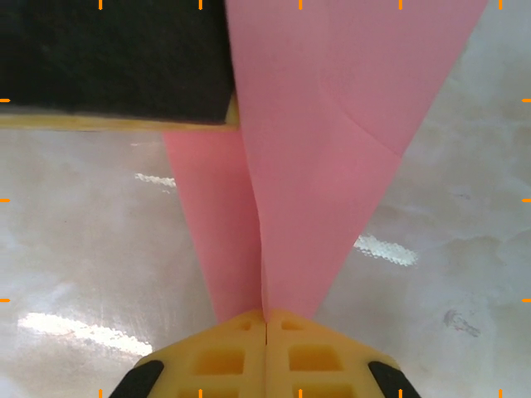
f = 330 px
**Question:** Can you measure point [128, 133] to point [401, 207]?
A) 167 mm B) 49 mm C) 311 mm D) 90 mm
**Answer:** D) 90 mm

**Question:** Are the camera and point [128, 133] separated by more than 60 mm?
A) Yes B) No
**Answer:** A) Yes

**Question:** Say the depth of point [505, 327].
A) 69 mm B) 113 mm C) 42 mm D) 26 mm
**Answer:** B) 113 mm

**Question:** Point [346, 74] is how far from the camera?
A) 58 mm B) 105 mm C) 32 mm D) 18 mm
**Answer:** B) 105 mm

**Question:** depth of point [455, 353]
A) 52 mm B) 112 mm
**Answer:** B) 112 mm

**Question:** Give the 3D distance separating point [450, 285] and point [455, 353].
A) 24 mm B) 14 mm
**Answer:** A) 24 mm

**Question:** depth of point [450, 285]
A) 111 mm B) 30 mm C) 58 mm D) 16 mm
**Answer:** A) 111 mm

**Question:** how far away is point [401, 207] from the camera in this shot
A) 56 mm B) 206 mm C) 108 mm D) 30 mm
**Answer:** C) 108 mm

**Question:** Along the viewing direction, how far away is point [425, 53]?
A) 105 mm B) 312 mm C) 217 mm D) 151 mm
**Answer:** A) 105 mm

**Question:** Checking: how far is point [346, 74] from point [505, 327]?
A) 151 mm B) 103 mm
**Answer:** B) 103 mm

